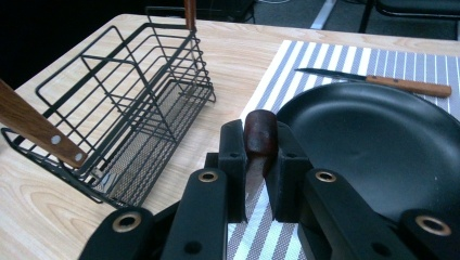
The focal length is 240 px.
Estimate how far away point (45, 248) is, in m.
0.272
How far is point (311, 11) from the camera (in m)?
1.709
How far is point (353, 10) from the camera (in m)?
1.625
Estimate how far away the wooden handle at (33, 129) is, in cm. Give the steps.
True size ≈ 1.4 cm
Endpoints: (27, 137), (44, 118)
Apparent size = sqrt((44 - 27)^2 + (137 - 118)^2) = 25 px
Depth = focal length * true size / apparent size = 240 * 1.4 / 25 = 13.4 cm
